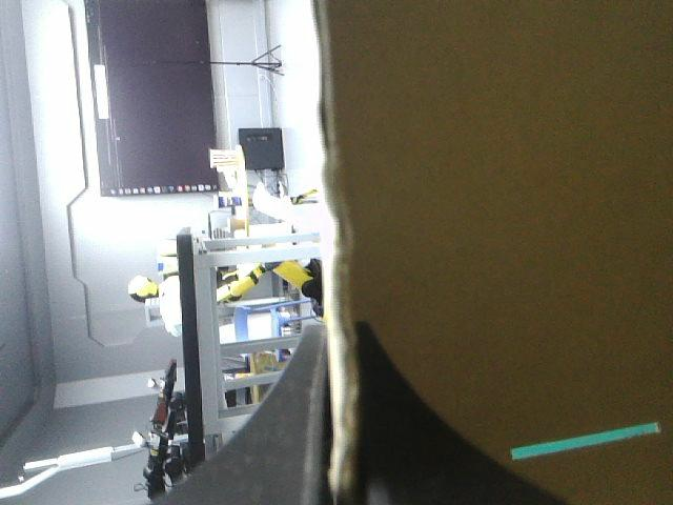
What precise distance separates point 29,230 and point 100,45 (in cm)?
193.2

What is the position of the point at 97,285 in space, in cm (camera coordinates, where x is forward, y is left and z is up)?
(515.1, 231.0, -58.1)

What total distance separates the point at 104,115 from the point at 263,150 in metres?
1.576

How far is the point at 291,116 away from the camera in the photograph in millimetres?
5327

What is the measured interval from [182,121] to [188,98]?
25.0 cm

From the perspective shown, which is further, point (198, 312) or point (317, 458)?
point (198, 312)

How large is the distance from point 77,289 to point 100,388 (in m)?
0.978

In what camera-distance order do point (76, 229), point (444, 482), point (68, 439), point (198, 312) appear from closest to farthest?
point (444, 482) < point (198, 312) < point (68, 439) < point (76, 229)

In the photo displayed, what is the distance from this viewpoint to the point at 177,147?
5327 millimetres

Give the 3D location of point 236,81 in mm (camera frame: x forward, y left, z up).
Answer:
(5477, 1010, 1526)

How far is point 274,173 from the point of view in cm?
546.1

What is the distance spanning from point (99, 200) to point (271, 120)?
6.259 feet

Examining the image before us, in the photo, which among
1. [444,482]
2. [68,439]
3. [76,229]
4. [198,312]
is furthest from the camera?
[76,229]

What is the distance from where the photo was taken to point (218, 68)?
5.439 m

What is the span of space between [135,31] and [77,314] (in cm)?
287.0

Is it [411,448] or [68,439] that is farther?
[68,439]

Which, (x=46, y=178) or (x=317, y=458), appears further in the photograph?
(x=46, y=178)

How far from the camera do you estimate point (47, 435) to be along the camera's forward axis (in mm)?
4478

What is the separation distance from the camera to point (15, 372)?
15.005 feet

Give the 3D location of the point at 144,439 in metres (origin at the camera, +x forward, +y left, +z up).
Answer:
(1.727, 0.617, -0.701)

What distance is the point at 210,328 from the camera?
176.4 centimetres

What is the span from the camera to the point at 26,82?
5.081 m

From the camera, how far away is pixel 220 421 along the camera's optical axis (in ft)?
5.632
